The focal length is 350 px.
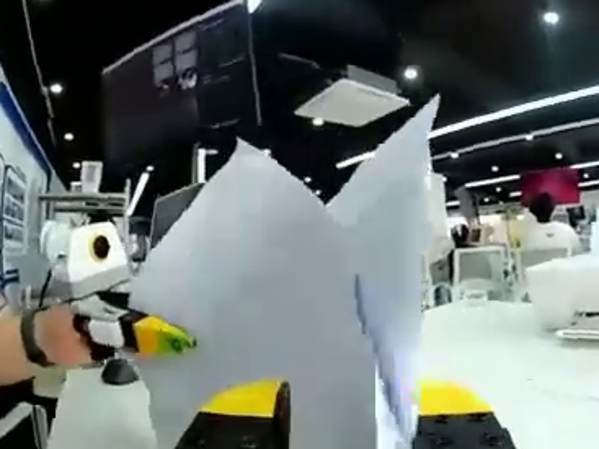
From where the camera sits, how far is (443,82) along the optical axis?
10.918 ft

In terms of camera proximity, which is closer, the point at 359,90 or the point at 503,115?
the point at 359,90

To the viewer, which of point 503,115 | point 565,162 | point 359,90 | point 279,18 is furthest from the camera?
point 565,162

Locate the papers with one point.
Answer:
[276, 320]

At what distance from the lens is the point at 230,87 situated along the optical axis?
773mm

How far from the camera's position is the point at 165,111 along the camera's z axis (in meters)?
0.862

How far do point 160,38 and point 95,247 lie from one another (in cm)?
79.6

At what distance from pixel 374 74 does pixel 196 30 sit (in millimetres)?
2811

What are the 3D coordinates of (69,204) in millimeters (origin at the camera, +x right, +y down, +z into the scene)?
(-3577, -302, 4442)

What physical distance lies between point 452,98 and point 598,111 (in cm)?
232.4

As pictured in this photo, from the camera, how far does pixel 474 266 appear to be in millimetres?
2566

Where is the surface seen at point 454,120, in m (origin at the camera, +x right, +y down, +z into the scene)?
(2.041, -1.418, 4.116)

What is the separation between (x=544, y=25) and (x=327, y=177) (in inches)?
163.52

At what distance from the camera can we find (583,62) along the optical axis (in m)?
2.357

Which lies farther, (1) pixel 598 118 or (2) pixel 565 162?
(2) pixel 565 162

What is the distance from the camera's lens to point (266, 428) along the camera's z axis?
7.8 centimetres

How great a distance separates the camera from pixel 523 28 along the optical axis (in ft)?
7.196

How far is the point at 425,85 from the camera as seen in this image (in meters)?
3.419
